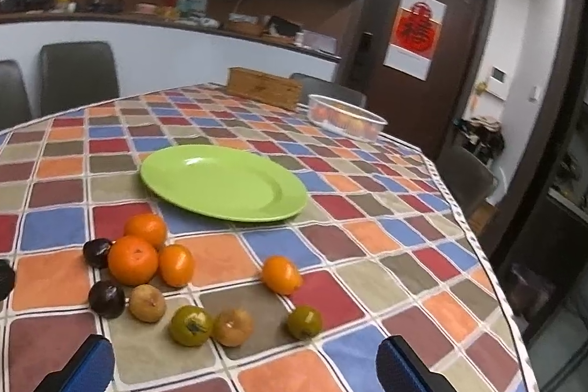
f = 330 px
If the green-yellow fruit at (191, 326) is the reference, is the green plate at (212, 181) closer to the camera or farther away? farther
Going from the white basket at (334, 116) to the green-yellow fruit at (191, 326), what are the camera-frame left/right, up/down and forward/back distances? left by 0.292 m, down by 0.413 m, back by 0.672 m
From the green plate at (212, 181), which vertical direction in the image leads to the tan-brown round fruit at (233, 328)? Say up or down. down
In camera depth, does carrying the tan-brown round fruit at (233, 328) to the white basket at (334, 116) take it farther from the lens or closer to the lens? farther
